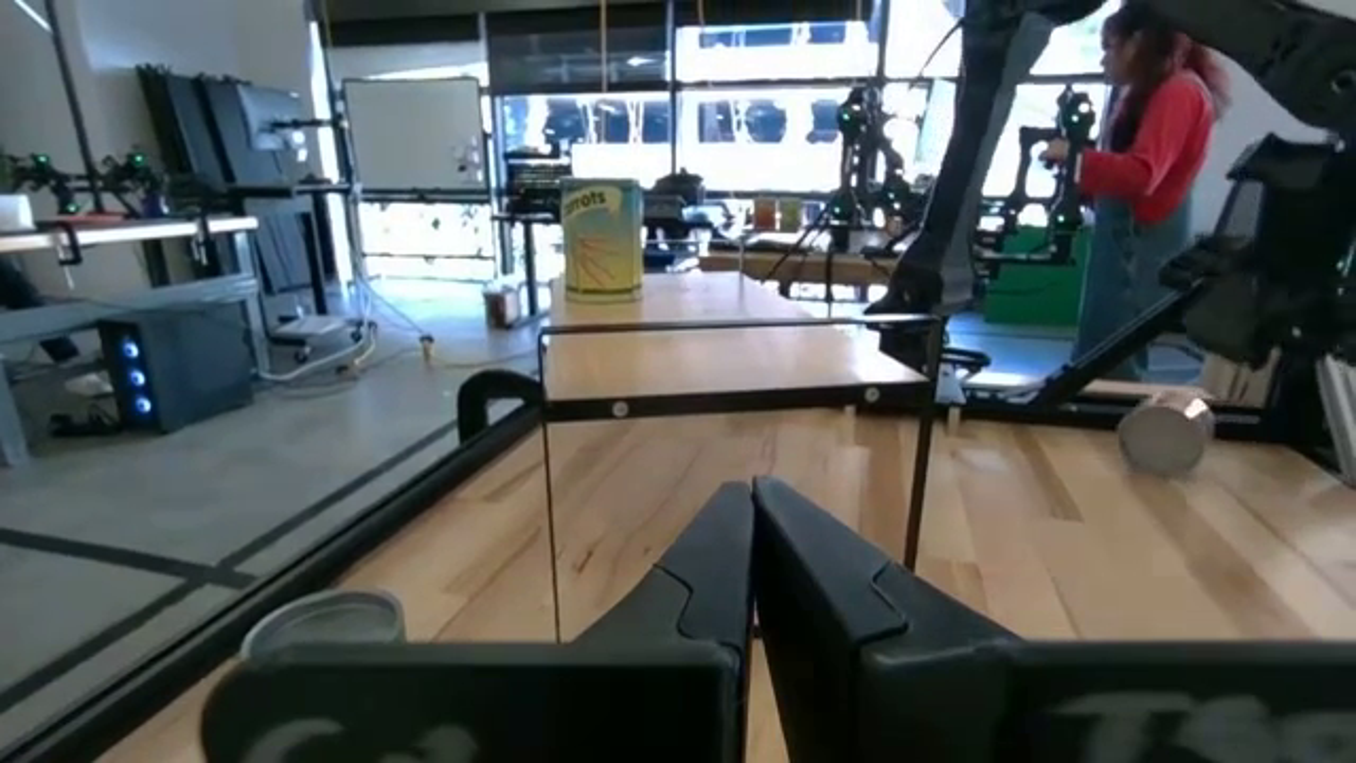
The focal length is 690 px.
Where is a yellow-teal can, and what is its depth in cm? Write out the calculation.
Position in the image: (600, 202)
Edge pixels: (564, 240), (640, 240)
Apparent span = 640 - 564 = 76 px
Actual span ~ 6.0 cm
Depth = focal length * actual span / apparent span = 690 * 6.0 / 76 = 54.5 cm
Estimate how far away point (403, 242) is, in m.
4.520
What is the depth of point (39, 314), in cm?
260.6
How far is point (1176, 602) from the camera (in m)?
0.418
